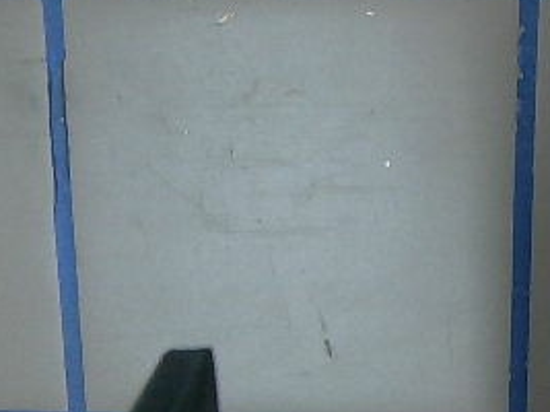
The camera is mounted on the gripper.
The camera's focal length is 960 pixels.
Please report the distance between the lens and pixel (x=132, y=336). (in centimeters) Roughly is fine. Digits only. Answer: 54
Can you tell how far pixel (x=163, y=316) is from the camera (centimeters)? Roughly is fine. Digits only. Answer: 54
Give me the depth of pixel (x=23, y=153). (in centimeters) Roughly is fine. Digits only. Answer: 53
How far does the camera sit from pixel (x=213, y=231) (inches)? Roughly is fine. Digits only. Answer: 20
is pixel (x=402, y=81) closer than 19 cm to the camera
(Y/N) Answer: N
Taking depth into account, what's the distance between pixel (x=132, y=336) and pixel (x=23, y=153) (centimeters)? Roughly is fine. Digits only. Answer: 11
